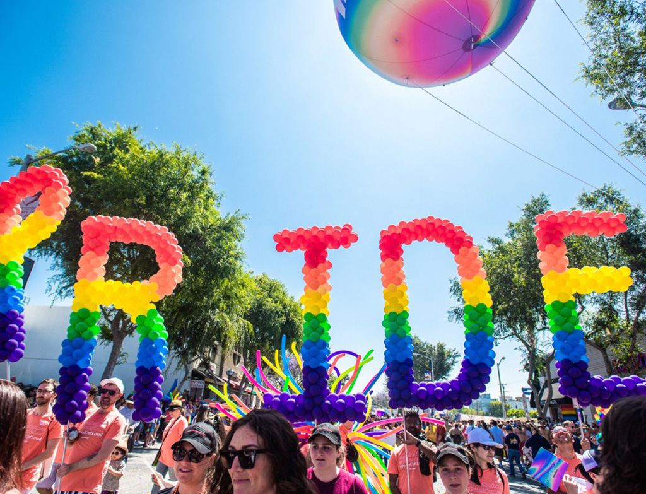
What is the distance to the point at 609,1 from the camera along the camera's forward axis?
11.7 metres

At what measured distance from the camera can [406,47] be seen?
18.6 feet

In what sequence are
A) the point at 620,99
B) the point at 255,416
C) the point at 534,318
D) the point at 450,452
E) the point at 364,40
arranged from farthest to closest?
the point at 534,318 > the point at 620,99 > the point at 364,40 > the point at 450,452 > the point at 255,416

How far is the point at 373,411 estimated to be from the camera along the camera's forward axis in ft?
20.5

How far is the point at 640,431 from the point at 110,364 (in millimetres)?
15982

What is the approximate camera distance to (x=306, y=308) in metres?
4.23

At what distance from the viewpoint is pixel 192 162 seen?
16141mm

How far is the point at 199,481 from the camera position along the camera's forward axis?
2557 millimetres

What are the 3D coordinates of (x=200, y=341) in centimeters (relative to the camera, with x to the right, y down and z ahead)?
(-544, 419, 1766)

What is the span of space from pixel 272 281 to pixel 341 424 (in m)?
28.7

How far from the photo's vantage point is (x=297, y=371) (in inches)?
830

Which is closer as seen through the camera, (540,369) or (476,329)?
(476,329)

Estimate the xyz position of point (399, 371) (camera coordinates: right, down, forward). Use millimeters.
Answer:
(749, 1225, 3906)

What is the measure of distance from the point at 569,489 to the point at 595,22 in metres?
14.1

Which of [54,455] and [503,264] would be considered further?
[503,264]

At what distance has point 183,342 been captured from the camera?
18.0 meters

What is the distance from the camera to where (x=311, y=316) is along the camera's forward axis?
4.08 meters

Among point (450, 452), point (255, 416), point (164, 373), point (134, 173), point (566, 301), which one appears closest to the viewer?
point (255, 416)

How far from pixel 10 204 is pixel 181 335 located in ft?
47.0

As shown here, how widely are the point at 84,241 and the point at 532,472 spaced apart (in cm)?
488

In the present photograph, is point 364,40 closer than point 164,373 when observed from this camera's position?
Yes

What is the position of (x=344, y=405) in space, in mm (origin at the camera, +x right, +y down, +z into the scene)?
(205, 1497, 3732)

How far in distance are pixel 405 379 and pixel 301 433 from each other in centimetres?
162
